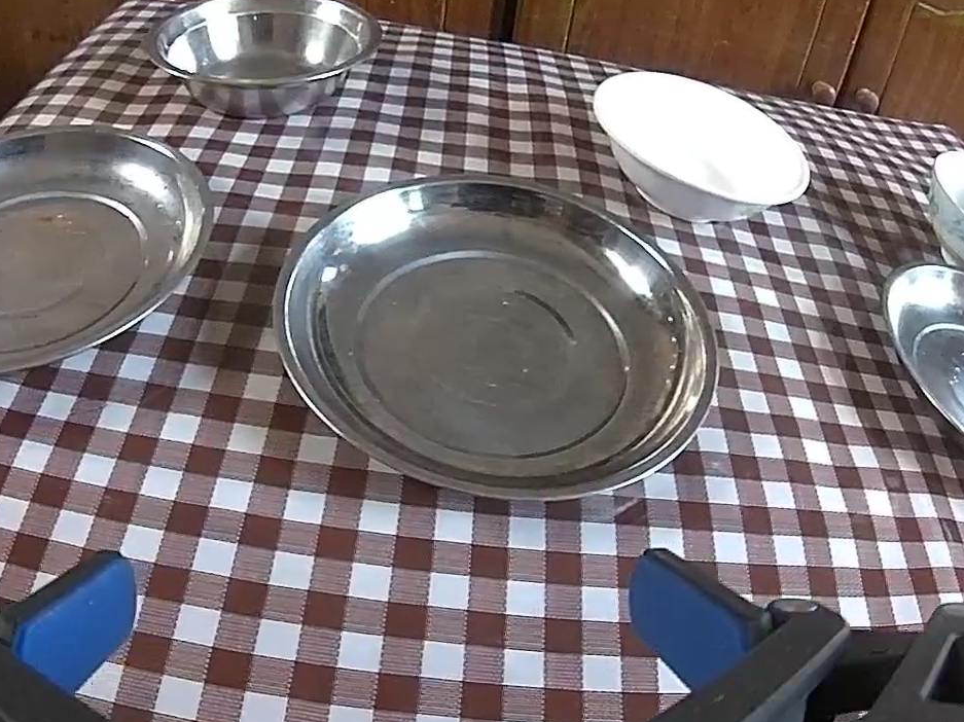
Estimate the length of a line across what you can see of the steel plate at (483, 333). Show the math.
Real size ≈ 21.4 cm
Edges: (279, 283), (712, 391)
Size in pixels = √((712 − 279)² + (391 − 283)²) = 446 px
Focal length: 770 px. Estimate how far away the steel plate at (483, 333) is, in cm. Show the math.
Depth = focal length × real size ÷ size in pixels = 770 × 21.4 ÷ 446 = 36.9 cm
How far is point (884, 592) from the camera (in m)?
0.29
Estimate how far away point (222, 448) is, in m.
0.34
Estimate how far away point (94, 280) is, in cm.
39.9
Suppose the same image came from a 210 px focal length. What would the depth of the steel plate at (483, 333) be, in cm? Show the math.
Depth = focal length × real size ÷ size in pixels = 210 × 21.4 ÷ 446 = 10.1 cm
